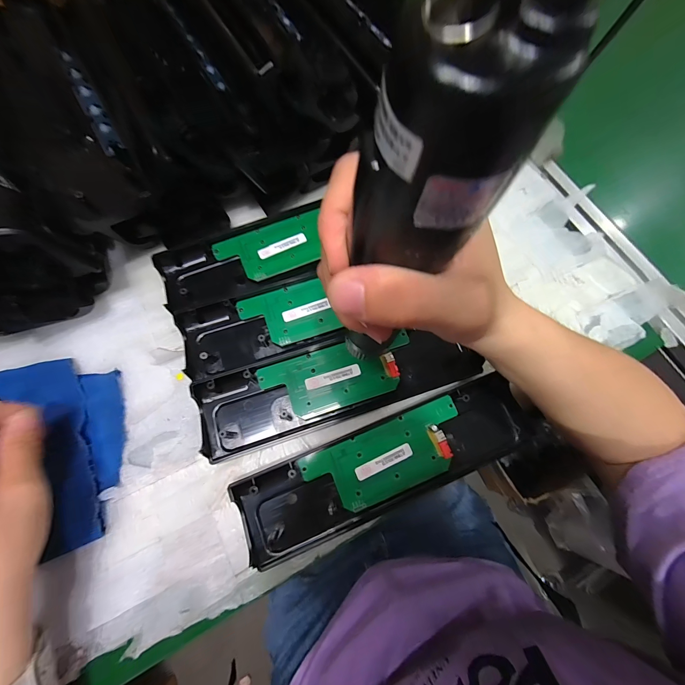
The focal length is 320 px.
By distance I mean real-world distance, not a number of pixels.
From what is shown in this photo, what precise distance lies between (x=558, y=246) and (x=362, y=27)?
29.6 centimetres

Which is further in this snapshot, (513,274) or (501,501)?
(501,501)

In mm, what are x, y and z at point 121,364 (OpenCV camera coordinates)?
(-198, 19, 286)

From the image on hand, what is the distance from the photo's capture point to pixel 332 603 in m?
0.37

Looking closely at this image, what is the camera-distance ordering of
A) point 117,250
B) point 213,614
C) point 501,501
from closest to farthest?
point 213,614 → point 117,250 → point 501,501

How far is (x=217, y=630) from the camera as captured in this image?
2.958 feet

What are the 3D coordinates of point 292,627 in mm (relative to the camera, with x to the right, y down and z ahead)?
(-58, 325, 372)

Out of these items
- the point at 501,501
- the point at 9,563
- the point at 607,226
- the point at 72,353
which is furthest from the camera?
the point at 501,501

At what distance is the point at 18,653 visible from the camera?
0.18 meters

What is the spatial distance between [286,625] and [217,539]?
0.22m

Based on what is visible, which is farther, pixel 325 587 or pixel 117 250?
pixel 325 587

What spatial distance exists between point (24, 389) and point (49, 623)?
0.18 metres

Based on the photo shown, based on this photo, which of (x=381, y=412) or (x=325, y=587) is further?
(x=325, y=587)

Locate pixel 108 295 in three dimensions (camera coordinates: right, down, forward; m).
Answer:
(-0.226, -0.046, 0.308)

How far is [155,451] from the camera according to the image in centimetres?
26.8

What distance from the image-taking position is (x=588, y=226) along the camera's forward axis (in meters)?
0.35

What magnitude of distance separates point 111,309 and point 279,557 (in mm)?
267

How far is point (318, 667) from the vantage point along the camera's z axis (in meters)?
0.33

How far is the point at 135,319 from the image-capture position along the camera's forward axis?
0.991 feet

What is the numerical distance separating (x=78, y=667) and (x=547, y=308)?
1.555 ft

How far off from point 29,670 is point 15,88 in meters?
0.42

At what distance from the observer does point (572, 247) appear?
0.34 metres

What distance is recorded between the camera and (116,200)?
266 mm
